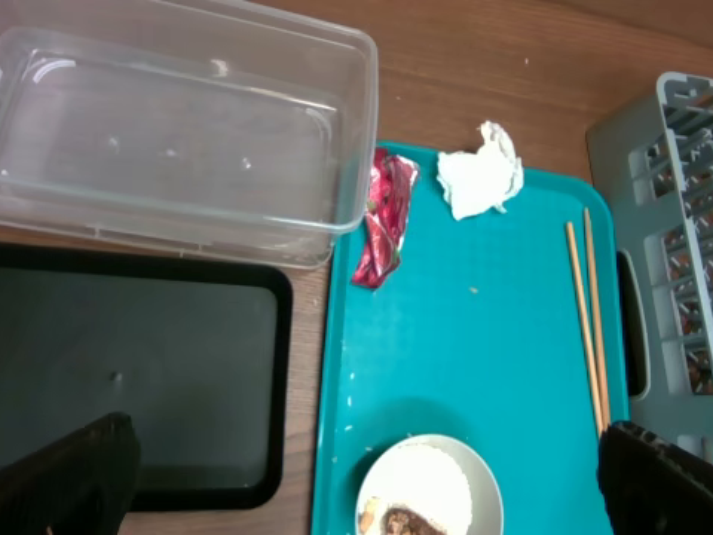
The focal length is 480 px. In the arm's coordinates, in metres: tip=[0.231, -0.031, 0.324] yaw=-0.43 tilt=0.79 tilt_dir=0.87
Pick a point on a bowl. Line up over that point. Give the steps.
Bowl: pixel (427, 489)
Spot straight below the gripper: (266, 421)
Offset right in the image ~ 0.135 m
Offset up in the image ~ -0.055 m
Image right, in the arm's axes = (cos(yaw), sin(yaw)) = (cos(-0.43), sin(-0.43)) = (0.909, -0.417)
Image up, in the arm's axes = (-sin(yaw), cos(yaw)) = (0.417, 0.909)
Move = offset right * image right + offset up * image up = 0.135 * (0.909, -0.417) + (-0.055) * (0.417, 0.909) = (0.100, -0.106) m
Goal = tip + move = (0.231, -0.031) + (0.100, -0.106) = (0.331, -0.137) m
Length of the move = sqrt(0.100**2 + (-0.106)**2) = 0.146 m
Lined up to begin with (within 0.02 m)? 0.146 >= 0.02, so no
